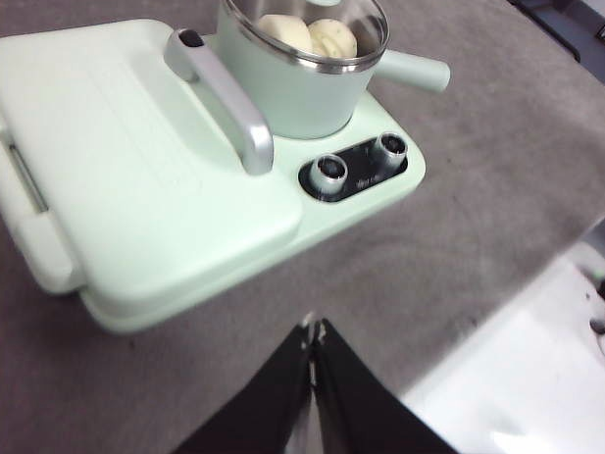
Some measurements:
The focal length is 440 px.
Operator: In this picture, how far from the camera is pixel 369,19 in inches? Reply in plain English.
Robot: The camera is 16.4 inches from pixel 369,19.
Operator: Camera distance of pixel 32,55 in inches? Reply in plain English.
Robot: Pixel 32,55 sits about 14.1 inches away.
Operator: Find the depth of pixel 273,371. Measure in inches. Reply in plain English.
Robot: 3.6 inches.
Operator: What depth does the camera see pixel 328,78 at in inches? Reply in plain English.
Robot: Roughly 14.7 inches.
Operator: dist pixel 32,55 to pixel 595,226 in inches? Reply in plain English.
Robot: Roughly 25.8 inches.
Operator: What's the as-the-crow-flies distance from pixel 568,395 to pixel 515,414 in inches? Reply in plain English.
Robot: Roughly 2.7 inches in a straight line.
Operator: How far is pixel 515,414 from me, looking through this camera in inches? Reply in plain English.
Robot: Maybe 15.8 inches.
